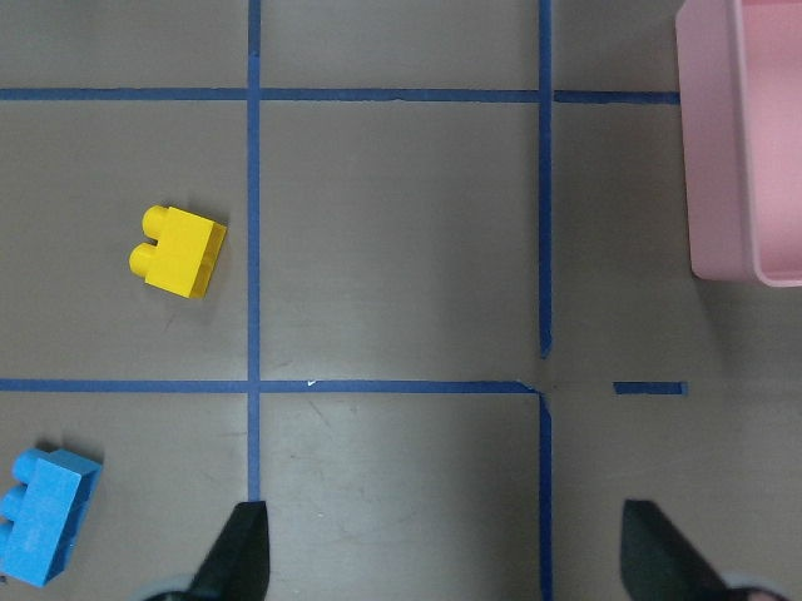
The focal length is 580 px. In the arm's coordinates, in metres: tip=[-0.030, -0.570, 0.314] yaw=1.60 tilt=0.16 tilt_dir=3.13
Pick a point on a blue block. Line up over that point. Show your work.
Blue block: at (45, 507)
Where the gripper would land: (421, 390)
Gap right in the picture ≈ -0.292 m
Gap up in the picture ≈ -0.082 m
Picture right, in the arm's axes = (cos(yaw), sin(yaw)) = (cos(1.60), sin(1.60)) = (-0.029, 1.000)
Picture up, in the arm's axes = (-sin(yaw), cos(yaw)) = (-1.000, -0.029)
Move = gap right · picture right + gap up · picture up = -0.292 · (-0.029, 1.000) + (-0.082) · (-1.000, -0.029) = (0.090, -0.290) m
New position = tip + move = (-0.030, -0.570) + (0.090, -0.290) = (0.060, -0.860) m
Length of the move = √(0.090² + (-0.290)²) = 0.304 m
Lined up to begin with (within 0.02 m)? 0.304 ≥ 0.02, so no
